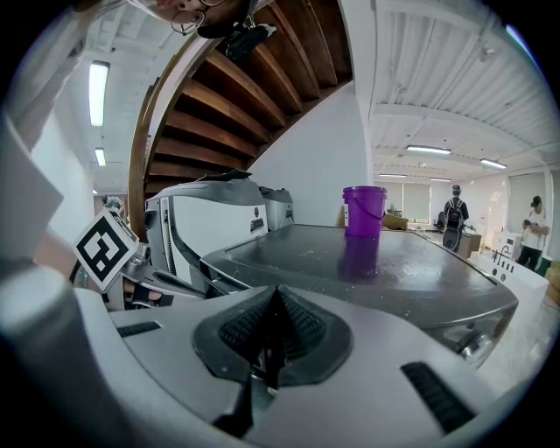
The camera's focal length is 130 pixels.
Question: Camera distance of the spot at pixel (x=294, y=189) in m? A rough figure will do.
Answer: 1.6 m

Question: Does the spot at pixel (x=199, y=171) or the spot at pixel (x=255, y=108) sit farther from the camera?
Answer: the spot at pixel (x=199, y=171)

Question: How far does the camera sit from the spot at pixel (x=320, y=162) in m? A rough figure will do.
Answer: 1.4 m

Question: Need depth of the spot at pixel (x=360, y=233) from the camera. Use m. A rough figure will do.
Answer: 0.4 m

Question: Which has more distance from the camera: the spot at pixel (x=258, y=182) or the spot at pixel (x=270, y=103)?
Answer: the spot at pixel (x=258, y=182)

